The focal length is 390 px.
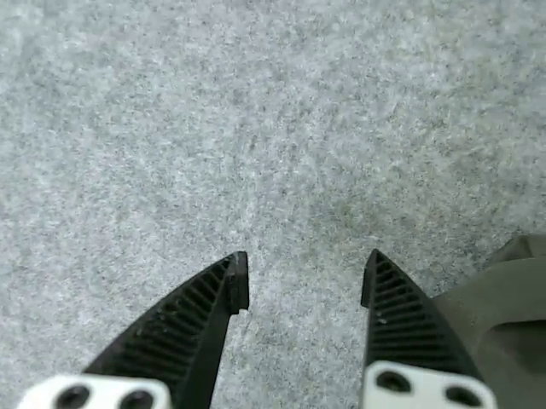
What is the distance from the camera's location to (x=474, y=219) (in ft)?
0.56

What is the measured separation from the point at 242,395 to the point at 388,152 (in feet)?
0.44

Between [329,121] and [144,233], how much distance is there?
10.0 centimetres

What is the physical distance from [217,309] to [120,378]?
0.03m

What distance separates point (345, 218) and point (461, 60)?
8.3cm

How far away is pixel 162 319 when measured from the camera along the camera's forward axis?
9.6cm

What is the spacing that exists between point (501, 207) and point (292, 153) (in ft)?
0.31

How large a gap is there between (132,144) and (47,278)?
0.08 metres

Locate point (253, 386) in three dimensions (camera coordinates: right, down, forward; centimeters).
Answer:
(-0.4, 8.9, 18.6)

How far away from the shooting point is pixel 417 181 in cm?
17.2

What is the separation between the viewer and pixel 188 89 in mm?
175

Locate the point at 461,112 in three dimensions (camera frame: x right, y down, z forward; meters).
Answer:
(0.085, -0.037, 0.168)

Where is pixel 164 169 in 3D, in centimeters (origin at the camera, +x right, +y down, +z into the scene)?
(-4.5, -1.4, 17.9)

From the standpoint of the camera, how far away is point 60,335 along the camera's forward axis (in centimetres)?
19.1

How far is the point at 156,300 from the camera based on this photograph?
0.607 ft

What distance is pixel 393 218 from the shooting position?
0.570 ft

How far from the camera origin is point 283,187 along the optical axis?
176mm

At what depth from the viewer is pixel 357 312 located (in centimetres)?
17.9
